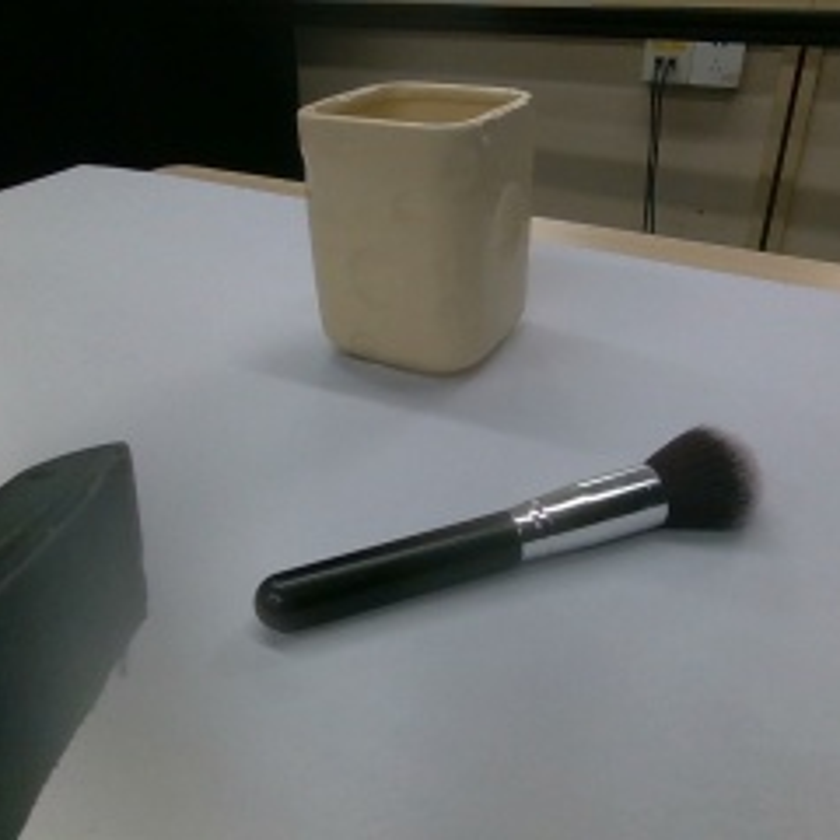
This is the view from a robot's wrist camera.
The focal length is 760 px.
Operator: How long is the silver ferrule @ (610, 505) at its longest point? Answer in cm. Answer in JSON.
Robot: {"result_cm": 4.9}
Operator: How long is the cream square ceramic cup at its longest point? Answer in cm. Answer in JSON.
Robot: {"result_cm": 13.3}
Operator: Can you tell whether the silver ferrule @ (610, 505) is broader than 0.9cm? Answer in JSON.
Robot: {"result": true}
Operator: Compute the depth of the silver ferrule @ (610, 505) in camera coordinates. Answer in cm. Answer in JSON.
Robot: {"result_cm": 23.9}
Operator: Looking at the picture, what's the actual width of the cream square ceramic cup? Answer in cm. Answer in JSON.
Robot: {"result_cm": 9.2}
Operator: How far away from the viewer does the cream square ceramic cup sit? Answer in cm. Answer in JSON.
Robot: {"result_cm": 27.9}
